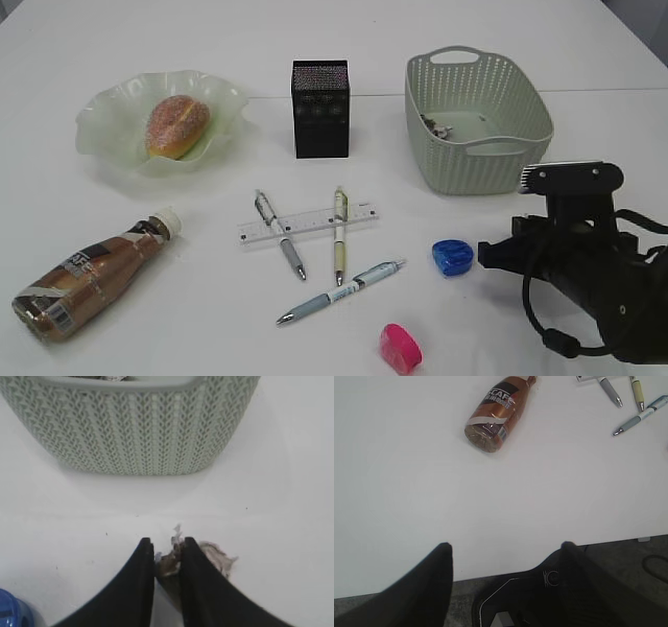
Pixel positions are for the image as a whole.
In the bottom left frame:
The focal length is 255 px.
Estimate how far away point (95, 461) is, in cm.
16.4
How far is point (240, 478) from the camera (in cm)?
18.3
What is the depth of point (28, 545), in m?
0.15
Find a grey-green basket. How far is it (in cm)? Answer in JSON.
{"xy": [131, 434], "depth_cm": 13.9}
